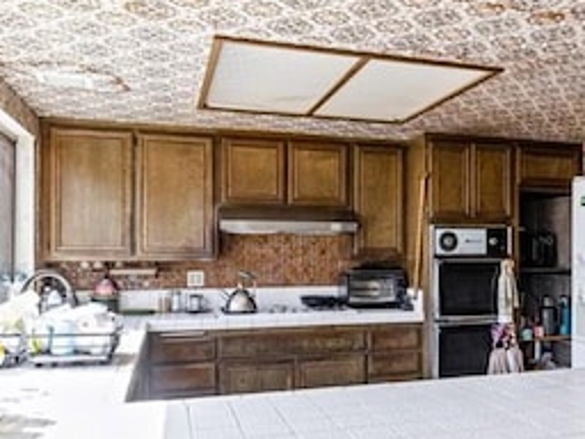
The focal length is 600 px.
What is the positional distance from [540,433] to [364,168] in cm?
336

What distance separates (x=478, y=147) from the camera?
13.9 feet

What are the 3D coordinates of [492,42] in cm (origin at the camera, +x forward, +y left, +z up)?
(231, -81, 71)

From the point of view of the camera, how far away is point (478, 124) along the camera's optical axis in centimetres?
388

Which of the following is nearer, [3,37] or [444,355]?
[3,37]

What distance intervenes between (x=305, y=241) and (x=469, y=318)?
138cm

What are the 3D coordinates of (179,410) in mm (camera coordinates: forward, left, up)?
(1548, 268, -480)

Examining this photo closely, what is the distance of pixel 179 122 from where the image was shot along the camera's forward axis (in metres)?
4.10

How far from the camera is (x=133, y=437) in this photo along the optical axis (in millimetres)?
1351

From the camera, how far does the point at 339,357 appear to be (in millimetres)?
4001

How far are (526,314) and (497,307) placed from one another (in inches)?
22.5

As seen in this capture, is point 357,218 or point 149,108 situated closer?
point 149,108

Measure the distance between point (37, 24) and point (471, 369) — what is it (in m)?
3.26

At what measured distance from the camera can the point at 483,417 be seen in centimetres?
136

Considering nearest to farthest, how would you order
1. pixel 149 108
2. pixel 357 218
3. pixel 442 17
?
pixel 442 17 → pixel 149 108 → pixel 357 218

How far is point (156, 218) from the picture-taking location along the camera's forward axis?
422cm

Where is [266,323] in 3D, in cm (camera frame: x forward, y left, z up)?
(393, 14, -68)

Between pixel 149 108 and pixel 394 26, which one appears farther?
pixel 149 108

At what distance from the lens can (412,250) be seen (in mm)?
4452

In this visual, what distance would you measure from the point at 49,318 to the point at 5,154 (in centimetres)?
157

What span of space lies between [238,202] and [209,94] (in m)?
1.11

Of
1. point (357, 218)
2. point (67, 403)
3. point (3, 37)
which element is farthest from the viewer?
point (357, 218)

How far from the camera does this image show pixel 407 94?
10.3 feet
